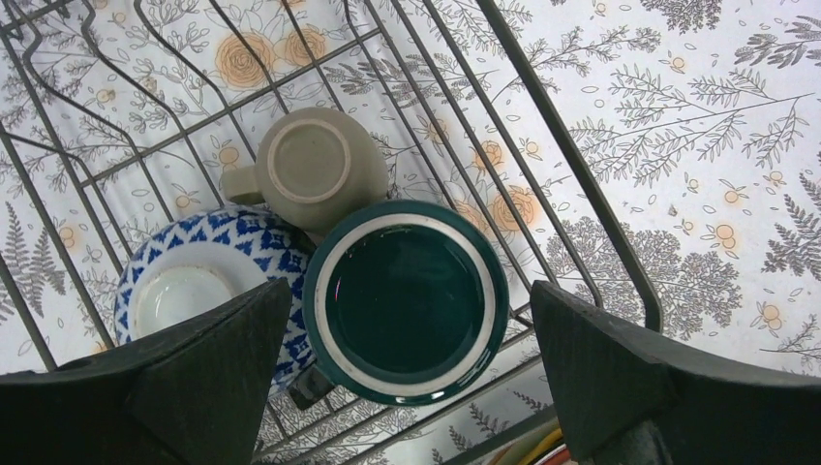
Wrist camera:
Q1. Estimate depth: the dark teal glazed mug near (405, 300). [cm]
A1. Roughly 15.9 cm.

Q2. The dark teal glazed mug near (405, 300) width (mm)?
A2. 78 mm, roughly.

